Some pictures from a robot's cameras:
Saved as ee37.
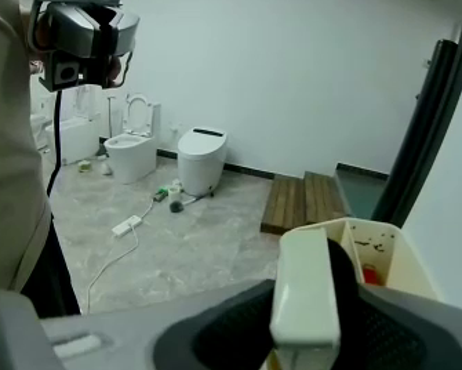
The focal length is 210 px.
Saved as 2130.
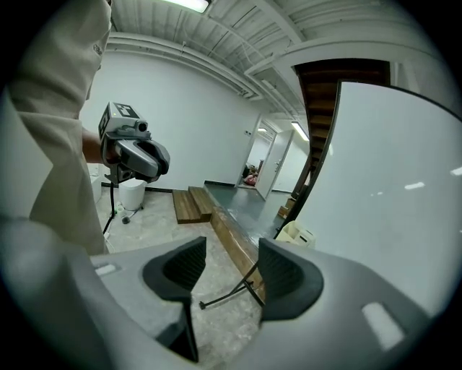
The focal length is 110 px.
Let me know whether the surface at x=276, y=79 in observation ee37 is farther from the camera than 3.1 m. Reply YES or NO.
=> NO
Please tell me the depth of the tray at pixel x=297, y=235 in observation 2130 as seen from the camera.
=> 0.33 m
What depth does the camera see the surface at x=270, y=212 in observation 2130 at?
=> 2.19 m
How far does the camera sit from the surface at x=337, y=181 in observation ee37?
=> 1.98 m
